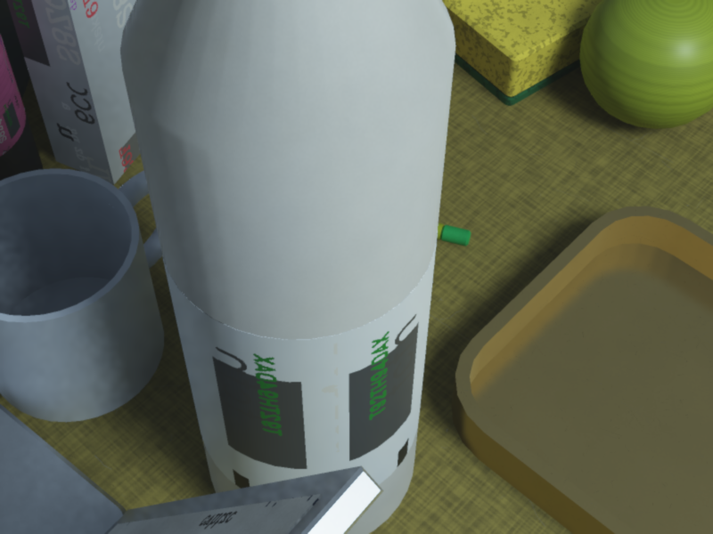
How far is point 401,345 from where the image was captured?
0.361 metres

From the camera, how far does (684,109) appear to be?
0.559 m

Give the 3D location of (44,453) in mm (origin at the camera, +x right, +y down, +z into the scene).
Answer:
(-130, 78, 468)

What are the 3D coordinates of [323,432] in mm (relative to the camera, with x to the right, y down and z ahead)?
(-11, 56, 378)

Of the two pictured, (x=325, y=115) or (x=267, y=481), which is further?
(x=267, y=481)

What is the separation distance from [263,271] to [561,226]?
0.283 metres

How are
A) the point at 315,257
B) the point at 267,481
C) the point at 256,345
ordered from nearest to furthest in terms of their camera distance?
the point at 315,257, the point at 256,345, the point at 267,481

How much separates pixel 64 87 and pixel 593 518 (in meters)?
0.306

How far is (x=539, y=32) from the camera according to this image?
23.31 inches

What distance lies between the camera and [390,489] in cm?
44.4

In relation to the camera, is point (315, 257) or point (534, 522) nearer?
point (315, 257)

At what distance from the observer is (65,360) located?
453mm

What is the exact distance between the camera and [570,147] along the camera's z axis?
0.591 m

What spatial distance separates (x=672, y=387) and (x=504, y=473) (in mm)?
89

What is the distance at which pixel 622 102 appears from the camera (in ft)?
1.852

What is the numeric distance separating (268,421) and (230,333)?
0.049m

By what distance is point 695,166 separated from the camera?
0.583 meters
